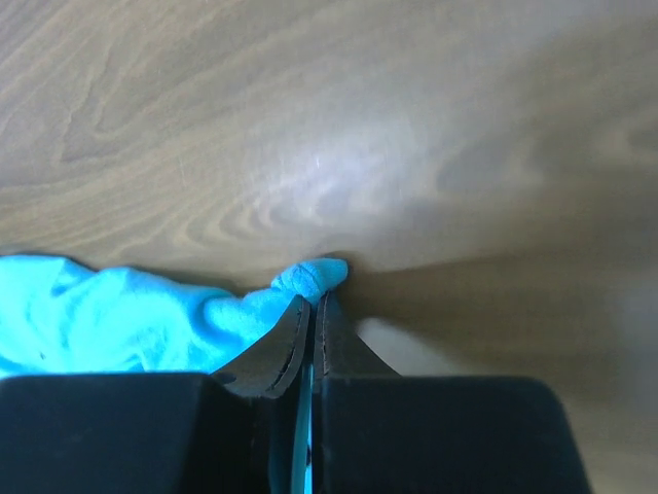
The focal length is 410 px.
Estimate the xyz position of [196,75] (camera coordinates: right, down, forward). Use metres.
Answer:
(-0.053, -0.069, 0.160)

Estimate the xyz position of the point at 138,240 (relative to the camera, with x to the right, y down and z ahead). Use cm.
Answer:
(-9.9, -0.5, 20.8)

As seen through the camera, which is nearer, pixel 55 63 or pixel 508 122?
pixel 508 122

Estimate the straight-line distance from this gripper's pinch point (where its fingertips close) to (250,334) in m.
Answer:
0.04

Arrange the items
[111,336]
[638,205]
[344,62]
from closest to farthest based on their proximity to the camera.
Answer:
[638,205] < [344,62] < [111,336]

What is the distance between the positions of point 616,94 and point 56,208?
0.897 ft

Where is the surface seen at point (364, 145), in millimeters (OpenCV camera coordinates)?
(11, -34, 133)

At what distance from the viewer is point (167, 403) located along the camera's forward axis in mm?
32

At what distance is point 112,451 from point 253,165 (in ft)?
0.45

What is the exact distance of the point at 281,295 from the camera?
0.506 feet

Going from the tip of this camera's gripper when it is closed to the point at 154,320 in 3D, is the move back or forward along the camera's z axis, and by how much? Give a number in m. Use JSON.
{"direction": "forward", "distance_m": 0.048}

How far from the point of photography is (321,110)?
137mm

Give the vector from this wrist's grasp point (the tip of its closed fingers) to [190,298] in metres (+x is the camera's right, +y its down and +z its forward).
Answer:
(-0.057, 0.002, 0.030)

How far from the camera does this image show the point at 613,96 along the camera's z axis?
0.10 m

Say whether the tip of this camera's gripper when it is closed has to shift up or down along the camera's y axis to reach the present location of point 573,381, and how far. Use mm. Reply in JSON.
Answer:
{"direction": "down", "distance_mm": 20}

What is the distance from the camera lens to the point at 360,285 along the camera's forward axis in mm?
149

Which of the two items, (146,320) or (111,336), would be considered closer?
(146,320)

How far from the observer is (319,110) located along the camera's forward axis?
13.8 cm

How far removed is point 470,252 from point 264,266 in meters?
0.08

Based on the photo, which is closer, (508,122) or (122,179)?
(508,122)

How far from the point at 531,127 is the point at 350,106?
0.06 metres

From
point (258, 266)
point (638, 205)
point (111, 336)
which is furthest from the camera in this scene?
point (111, 336)

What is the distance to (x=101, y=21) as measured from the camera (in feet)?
0.58

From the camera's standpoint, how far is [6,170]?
257 millimetres

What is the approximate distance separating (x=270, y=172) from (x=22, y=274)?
8.25 inches

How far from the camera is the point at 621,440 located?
0.392ft

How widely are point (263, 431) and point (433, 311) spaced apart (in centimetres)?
9.8
